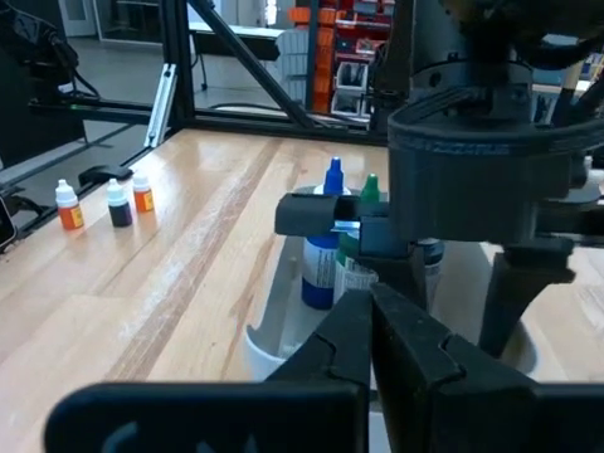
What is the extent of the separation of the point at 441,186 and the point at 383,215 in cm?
7.2

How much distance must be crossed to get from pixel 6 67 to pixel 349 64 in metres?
1.952

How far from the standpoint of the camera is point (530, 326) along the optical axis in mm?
315

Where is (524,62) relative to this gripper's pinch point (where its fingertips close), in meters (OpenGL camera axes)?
(0.077, 0.089, -0.060)

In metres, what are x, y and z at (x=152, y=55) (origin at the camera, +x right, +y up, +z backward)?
(-1.665, 1.913, -4.676)

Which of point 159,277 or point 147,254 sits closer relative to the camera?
point 159,277

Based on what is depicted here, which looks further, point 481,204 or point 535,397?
point 481,204

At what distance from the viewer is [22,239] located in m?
0.401

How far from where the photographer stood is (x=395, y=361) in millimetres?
77

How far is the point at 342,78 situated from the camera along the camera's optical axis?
2.341 metres

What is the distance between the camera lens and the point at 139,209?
0.460 meters

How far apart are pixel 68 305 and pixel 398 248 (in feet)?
0.864

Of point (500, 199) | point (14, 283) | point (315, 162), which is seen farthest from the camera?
point (315, 162)

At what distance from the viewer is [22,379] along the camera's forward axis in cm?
26.1

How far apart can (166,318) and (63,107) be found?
62.7cm

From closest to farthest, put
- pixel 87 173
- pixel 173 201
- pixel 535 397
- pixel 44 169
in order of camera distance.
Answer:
pixel 535 397, pixel 173 201, pixel 87 173, pixel 44 169

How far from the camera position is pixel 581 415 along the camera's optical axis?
0.034 metres

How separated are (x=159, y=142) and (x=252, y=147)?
0.144m

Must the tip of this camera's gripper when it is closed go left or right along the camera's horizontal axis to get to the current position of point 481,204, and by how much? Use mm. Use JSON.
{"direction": "right", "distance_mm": 41}

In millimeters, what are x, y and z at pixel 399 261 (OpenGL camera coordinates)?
(47, -17, -194)

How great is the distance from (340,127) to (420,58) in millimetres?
544

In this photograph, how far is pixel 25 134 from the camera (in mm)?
2608

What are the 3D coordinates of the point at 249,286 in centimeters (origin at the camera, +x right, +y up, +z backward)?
(-4.4, -5.1, -35.0)

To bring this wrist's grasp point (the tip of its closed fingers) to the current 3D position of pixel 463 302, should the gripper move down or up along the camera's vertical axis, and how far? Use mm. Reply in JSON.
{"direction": "down", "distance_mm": 34}

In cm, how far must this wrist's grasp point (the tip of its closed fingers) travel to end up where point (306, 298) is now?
22.2

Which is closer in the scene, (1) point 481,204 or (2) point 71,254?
(1) point 481,204

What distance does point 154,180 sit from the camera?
53.7 cm
